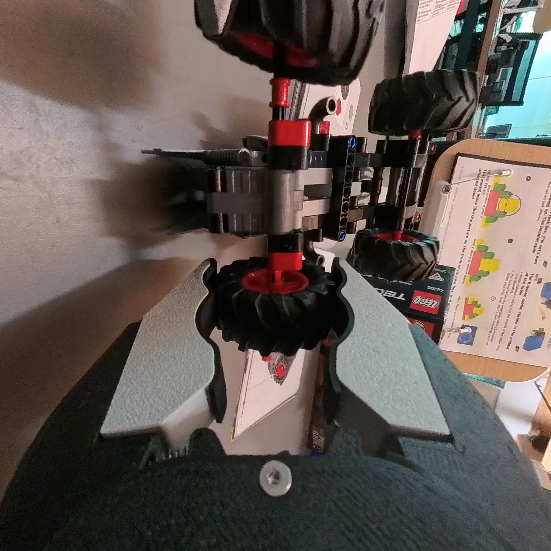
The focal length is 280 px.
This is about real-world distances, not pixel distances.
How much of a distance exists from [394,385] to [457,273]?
423 millimetres

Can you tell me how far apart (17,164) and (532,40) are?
8.986 ft

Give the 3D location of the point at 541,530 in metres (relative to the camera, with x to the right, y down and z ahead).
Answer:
(0.045, 0.043, 0.045)

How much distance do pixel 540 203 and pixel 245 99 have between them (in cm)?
44.4

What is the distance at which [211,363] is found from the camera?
7.5 centimetres

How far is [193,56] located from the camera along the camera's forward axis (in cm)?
14.9

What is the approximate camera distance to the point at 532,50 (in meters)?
1.795

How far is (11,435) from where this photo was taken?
0.110 m

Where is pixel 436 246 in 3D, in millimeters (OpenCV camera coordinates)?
(106, -18, 183)

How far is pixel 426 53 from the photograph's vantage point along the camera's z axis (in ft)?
1.333

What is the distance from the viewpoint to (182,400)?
0.214 feet

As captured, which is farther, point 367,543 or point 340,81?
point 340,81

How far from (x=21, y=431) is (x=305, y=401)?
338 millimetres

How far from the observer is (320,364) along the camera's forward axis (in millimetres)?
404

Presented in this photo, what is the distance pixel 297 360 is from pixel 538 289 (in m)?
0.376

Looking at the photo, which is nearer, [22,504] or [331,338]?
[22,504]

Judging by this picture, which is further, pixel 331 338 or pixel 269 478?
pixel 331 338

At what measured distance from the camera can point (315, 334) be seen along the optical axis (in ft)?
0.363

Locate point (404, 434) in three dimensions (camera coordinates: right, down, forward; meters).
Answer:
(0.028, 0.035, 0.060)

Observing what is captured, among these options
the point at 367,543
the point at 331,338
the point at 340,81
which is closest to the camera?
the point at 367,543

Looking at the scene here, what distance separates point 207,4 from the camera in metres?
0.069

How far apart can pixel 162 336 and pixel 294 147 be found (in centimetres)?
8.1

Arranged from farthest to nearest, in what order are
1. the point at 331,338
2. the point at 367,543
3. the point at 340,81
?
the point at 331,338 > the point at 340,81 > the point at 367,543
